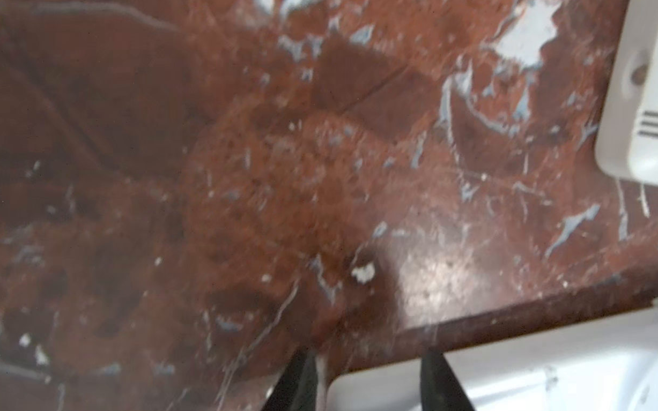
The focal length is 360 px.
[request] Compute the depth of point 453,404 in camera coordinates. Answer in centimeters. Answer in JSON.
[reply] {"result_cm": 7.4}
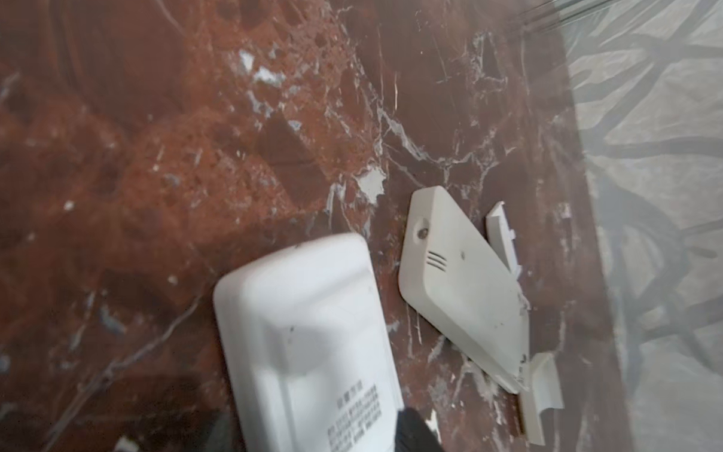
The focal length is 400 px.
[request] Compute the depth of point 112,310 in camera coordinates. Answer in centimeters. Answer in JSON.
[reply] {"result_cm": 8.2}
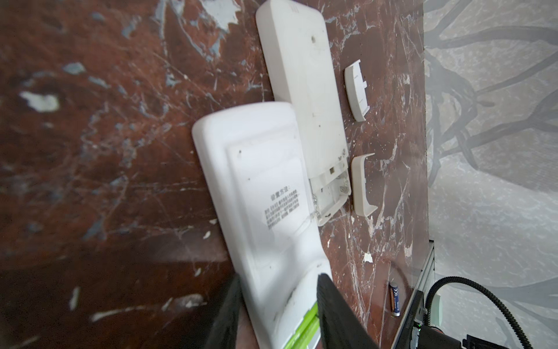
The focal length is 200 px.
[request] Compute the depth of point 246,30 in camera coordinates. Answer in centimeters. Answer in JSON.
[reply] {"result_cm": 10.4}
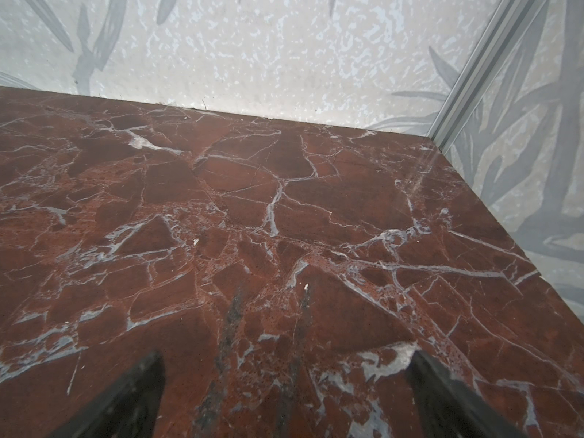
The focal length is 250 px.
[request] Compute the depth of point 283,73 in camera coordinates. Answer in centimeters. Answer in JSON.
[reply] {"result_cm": 39.1}
